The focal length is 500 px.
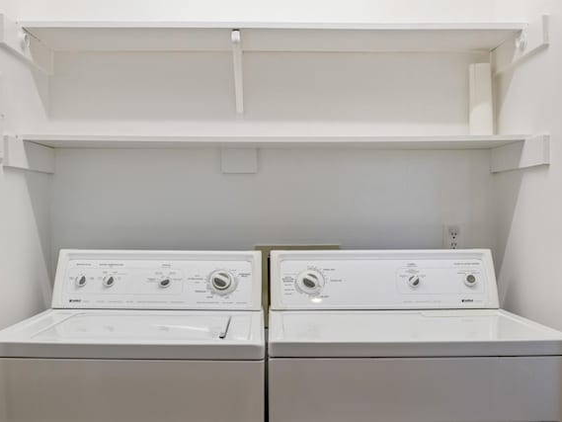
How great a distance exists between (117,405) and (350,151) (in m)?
1.12

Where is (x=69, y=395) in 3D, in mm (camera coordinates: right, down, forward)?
(-468, 409, 1111)

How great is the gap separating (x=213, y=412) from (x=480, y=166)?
126cm

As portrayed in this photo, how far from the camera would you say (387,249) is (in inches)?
70.0

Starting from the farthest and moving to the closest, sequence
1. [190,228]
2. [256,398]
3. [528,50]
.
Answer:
[190,228] → [528,50] → [256,398]

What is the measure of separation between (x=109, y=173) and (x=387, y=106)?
1.01 metres

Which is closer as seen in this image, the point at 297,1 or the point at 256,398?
the point at 256,398

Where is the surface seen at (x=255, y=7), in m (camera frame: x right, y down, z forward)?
(-0.09, -0.71, 1.77)

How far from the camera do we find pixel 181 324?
1351 mm

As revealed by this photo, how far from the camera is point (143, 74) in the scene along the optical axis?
1.77 metres

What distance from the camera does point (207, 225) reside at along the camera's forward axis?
1.78 meters

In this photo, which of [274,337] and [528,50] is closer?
[274,337]

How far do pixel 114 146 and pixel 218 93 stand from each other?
406 millimetres

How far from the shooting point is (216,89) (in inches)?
70.0

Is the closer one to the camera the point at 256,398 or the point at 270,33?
the point at 256,398

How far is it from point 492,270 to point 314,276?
1.82ft

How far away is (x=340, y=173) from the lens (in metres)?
1.80

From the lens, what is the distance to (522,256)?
157 cm

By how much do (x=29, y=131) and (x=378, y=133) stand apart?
116cm

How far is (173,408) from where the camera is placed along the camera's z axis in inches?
43.7

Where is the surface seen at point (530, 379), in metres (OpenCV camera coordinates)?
(0.56, 0.38, 1.14)

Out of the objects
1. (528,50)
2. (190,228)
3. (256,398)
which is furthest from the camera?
(190,228)

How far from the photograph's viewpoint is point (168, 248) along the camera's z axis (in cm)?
177
